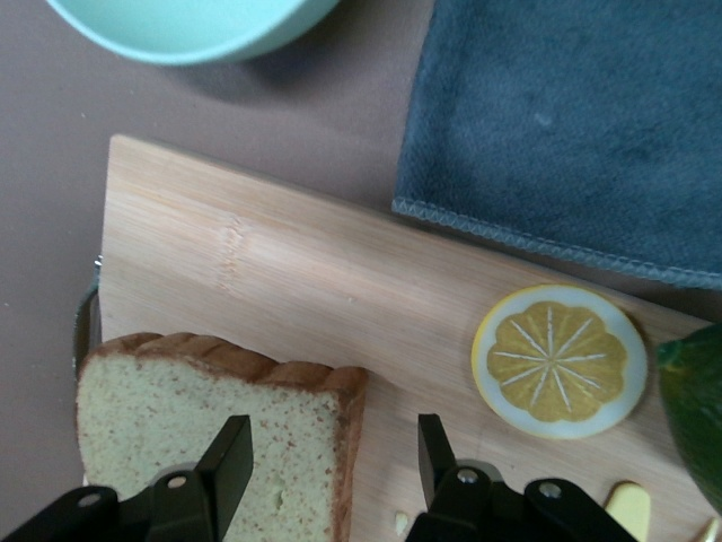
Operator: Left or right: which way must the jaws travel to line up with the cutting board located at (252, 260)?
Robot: left
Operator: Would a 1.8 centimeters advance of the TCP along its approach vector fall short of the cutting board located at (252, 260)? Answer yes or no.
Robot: Yes
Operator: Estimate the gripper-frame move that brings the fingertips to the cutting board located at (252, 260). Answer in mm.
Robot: left by 36, up by 62 and forward by 29
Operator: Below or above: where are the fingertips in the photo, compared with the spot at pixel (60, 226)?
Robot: Below
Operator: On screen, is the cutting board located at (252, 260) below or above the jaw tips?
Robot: Above
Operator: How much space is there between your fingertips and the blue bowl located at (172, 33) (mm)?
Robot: 152
